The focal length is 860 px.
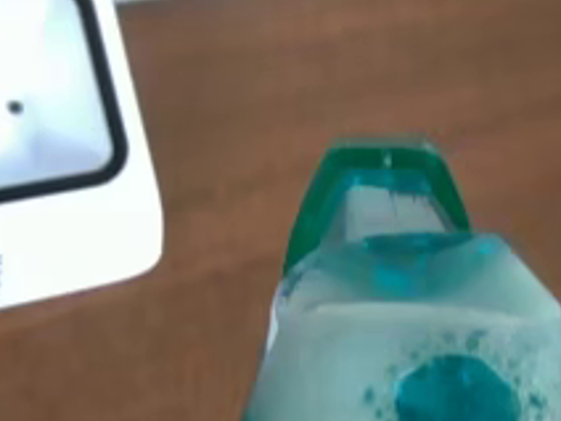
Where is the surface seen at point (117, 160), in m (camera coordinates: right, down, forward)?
(-0.065, -0.019, 0.375)

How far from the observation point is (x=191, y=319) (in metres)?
0.42

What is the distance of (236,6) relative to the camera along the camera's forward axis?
49.7cm

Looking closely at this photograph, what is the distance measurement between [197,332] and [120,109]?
112mm

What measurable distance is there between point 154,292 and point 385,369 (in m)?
0.36

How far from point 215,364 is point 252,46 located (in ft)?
0.58

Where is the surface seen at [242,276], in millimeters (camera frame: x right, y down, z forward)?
(-18, 34, 437)

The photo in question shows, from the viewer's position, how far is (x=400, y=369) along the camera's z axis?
75 mm

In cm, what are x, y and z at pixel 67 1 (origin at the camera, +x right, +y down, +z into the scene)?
(-8.3, -8.2, 37.4)

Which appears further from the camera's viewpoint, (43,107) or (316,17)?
(316,17)

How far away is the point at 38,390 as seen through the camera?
0.40m

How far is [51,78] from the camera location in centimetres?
37.0

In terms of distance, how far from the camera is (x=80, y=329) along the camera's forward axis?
413mm

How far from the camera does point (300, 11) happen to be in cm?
50.4

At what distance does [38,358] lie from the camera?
405 millimetres

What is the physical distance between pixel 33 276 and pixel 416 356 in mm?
335

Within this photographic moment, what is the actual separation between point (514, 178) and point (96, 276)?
23.6cm

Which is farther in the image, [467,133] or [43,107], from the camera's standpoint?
[467,133]

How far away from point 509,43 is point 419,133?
3.66 inches

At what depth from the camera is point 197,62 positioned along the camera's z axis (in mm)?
479
